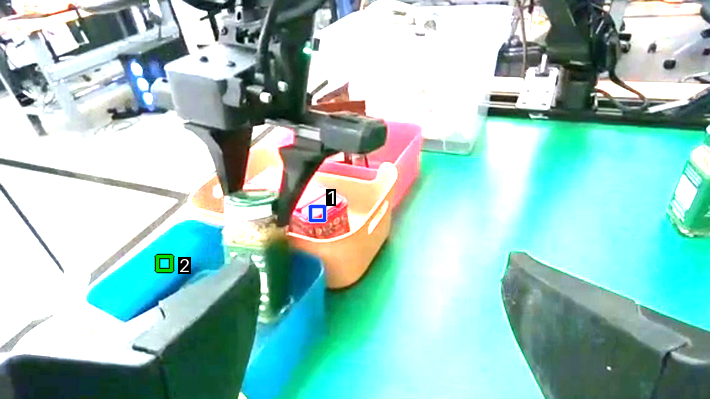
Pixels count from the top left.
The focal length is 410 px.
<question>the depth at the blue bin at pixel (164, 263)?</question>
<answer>Approx. 42.6 cm</answer>
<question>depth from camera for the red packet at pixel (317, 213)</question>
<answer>Approx. 39.4 cm</answer>
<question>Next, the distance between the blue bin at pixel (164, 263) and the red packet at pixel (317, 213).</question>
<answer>Approx. 17.8 cm</answer>
